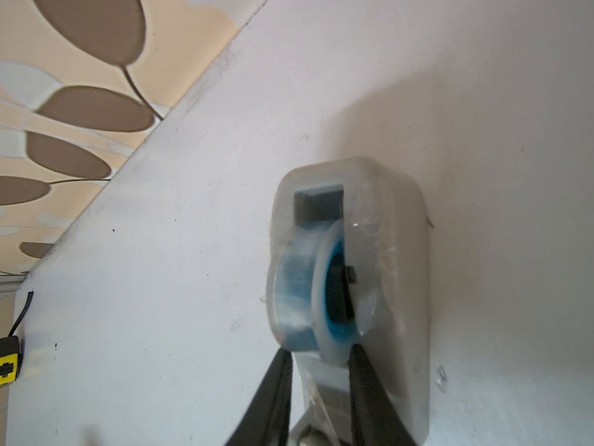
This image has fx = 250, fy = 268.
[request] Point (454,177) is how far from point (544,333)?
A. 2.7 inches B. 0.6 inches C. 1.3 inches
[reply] A. 2.7 inches
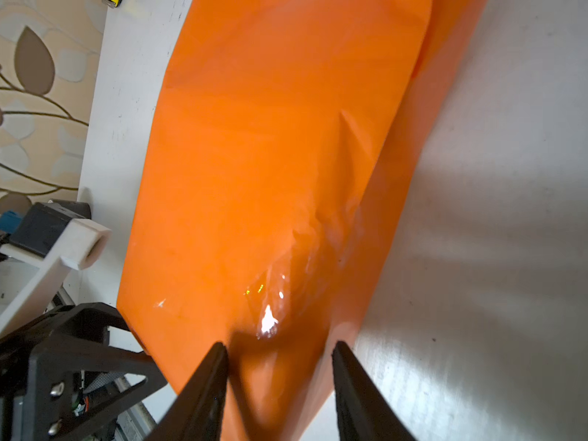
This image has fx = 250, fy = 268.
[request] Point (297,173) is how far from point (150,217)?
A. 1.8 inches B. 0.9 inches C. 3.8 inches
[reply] C. 3.8 inches
